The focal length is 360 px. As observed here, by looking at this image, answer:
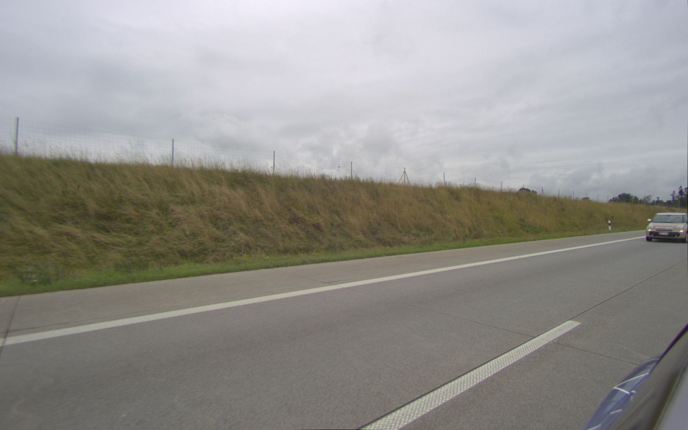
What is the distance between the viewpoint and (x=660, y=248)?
49.1 ft

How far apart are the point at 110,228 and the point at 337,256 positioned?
24.2 feet

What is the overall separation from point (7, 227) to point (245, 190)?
7980mm

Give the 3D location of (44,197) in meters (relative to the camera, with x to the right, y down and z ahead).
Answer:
(-9.18, -0.40, 11.06)

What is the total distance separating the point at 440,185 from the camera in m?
28.3

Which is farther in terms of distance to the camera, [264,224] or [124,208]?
[264,224]

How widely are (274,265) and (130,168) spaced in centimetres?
876

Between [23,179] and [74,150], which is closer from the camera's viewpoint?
[23,179]

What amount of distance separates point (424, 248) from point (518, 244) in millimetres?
5483

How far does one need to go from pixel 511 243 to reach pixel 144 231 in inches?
627

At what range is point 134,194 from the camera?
12891 millimetres

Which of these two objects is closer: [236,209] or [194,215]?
[194,215]

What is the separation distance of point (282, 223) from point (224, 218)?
98.9 inches

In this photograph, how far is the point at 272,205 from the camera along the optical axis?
1612 centimetres

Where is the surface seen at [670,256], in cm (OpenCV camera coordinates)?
(1141, 152, 1226)

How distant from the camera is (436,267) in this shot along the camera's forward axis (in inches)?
379

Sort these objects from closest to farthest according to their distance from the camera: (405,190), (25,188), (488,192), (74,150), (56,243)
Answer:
(56,243)
(25,188)
(74,150)
(405,190)
(488,192)

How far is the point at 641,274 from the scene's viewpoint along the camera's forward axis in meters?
8.59

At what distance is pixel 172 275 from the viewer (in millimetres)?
8063

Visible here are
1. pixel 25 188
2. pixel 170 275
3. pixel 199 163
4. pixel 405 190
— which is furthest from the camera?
pixel 405 190

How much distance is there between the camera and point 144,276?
7.74m

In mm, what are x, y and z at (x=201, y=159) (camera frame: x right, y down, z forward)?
(-6465, -2294, 16632)

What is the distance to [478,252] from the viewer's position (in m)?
13.2
